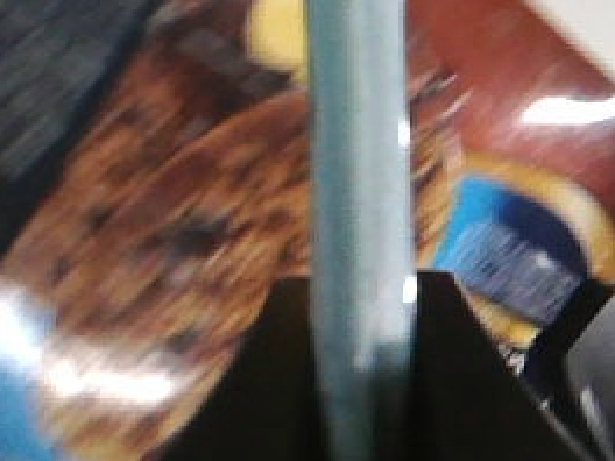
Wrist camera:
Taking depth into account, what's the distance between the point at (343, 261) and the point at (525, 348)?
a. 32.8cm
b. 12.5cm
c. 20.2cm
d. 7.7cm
c.

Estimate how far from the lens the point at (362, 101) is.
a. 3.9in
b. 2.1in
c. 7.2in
a.

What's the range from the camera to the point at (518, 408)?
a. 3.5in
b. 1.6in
a.

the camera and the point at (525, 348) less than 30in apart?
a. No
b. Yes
b.

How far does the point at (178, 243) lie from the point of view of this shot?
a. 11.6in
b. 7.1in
b.

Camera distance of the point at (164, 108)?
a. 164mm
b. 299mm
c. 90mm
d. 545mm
a.

